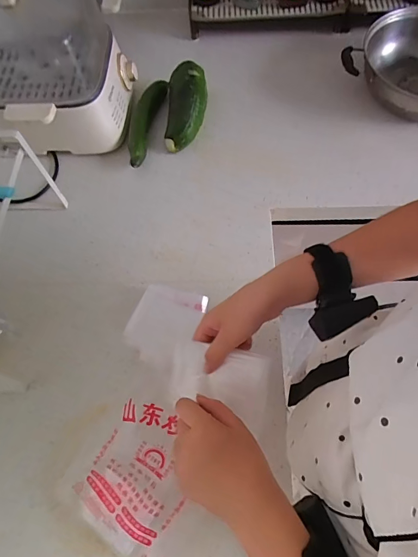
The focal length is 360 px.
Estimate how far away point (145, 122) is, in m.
0.665
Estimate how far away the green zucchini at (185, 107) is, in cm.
68.1
